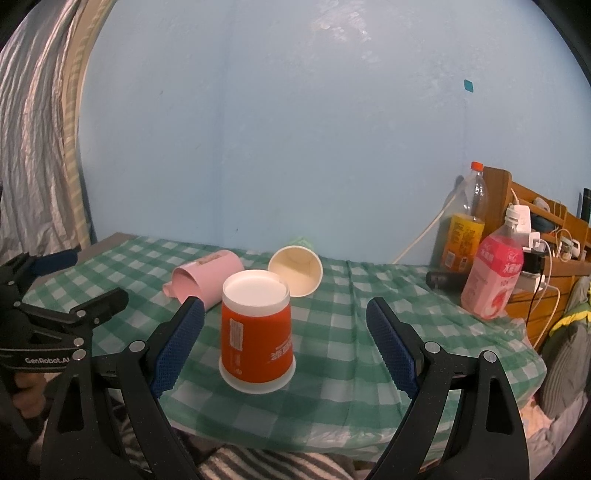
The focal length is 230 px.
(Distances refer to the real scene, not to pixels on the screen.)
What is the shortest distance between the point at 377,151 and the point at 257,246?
335 mm

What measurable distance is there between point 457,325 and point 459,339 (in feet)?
0.116

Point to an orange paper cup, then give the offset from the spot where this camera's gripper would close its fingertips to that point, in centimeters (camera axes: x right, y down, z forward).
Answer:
(256,332), offset (-2.5, 3.9, 4.4)

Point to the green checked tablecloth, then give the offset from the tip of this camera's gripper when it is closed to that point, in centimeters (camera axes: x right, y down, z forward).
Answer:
(332,369), offset (5.2, 11.1, 9.6)

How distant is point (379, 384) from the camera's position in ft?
0.653

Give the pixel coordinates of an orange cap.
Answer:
[477,166]

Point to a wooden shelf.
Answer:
(546, 236)

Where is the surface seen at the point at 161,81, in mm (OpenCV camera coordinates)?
(-308, -392, 400)

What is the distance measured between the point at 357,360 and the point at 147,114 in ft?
2.177

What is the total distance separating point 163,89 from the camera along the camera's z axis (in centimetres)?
40.7

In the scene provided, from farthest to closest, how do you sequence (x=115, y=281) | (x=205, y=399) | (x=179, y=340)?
(x=115, y=281) > (x=205, y=399) > (x=179, y=340)

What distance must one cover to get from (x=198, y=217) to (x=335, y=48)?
49.5cm

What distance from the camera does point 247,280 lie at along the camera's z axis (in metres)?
0.204

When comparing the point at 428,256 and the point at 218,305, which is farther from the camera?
the point at 428,256

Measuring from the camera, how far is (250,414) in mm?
166

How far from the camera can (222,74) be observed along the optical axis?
0.389 m

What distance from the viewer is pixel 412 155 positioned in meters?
0.408

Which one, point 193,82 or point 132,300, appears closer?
point 132,300

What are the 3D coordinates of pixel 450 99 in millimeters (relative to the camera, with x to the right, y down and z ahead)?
(374, -322, 343)

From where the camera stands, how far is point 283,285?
0.204 m

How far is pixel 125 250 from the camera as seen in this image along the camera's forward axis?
1.491ft

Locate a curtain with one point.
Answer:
(33, 129)

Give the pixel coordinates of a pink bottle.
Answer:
[493, 280]
